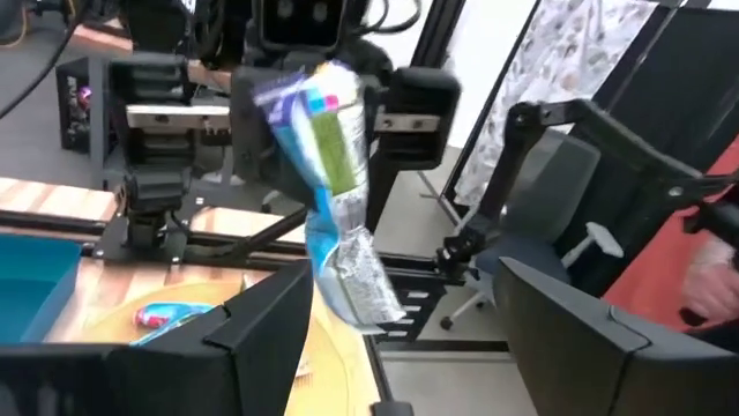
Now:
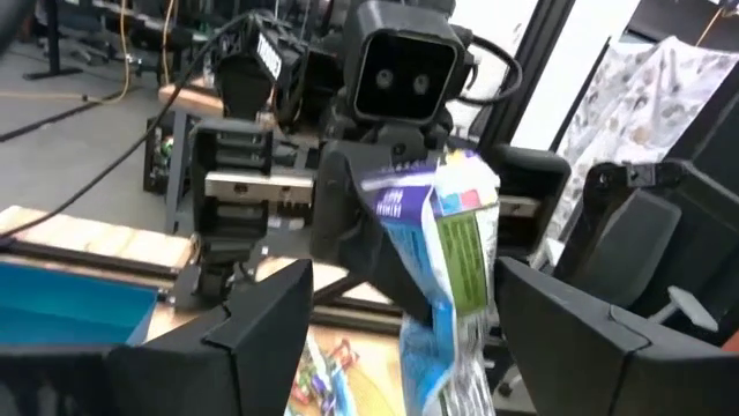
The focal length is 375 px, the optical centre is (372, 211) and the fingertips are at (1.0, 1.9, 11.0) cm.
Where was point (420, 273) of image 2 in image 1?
[302, 166]
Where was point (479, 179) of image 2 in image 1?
[342, 84]
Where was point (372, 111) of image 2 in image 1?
[279, 40]
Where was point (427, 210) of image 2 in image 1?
[298, 110]
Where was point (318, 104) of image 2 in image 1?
[238, 38]
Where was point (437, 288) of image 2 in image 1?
[315, 175]
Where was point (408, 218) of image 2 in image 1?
[287, 120]
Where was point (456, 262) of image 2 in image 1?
[327, 152]
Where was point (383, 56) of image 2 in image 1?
out of view
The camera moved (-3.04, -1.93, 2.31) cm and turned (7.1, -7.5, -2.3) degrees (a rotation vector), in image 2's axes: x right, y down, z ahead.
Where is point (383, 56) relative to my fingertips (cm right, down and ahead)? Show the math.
Match in image 1: out of view, so can't triangulate
Estimated depth ≈ 17.3 cm
Right of the camera = (x - centre x) · depth / focal length = (383 - 372) · 17.3 / 375 = 0.5 cm
Down from the camera = (y - centre y) · depth / focal length = (56 - 211) · 17.3 / 375 = -7.2 cm
From the fingertips = (right, down, depth) - fingertips = (0.5, -7.2, 17.3) - (1.0, 1.9, 11.0) = (-0.5, -9.1, 6.3) cm
Is that point where the fingertips would close? no
